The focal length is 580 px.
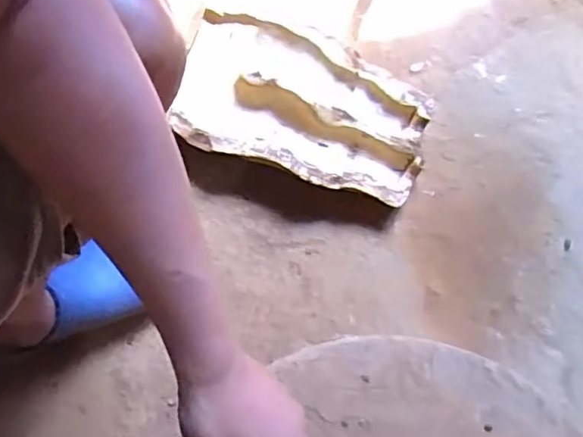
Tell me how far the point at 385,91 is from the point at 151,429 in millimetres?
543

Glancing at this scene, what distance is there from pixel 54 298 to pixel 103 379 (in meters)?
0.141

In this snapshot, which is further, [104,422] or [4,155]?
[104,422]

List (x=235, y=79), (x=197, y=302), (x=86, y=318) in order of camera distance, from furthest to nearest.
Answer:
(x=235, y=79) → (x=86, y=318) → (x=197, y=302)

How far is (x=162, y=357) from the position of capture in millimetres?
733

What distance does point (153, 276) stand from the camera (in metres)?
0.339

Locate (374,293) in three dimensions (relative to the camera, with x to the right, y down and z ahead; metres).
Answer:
(0.107, 0.101, 0.785)

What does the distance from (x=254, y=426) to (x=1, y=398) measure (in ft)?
1.553

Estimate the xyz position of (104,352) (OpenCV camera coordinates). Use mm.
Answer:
(-243, 173, 724)

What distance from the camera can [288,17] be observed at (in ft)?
2.675

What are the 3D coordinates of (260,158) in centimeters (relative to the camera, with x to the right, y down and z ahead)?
(-4.4, -7.7, 74.7)

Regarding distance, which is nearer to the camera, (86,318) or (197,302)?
(197,302)

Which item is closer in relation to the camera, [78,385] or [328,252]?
[78,385]

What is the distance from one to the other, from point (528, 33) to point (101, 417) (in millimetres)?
821

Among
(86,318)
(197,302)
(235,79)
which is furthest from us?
(235,79)

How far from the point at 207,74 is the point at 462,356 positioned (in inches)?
19.65

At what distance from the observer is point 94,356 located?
722mm

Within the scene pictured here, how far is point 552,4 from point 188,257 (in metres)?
0.828

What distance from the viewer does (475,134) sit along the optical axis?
85.7 centimetres

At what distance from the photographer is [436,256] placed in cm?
80.0

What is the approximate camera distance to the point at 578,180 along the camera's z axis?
856mm

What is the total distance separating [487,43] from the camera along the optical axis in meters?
0.884

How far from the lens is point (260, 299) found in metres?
0.769
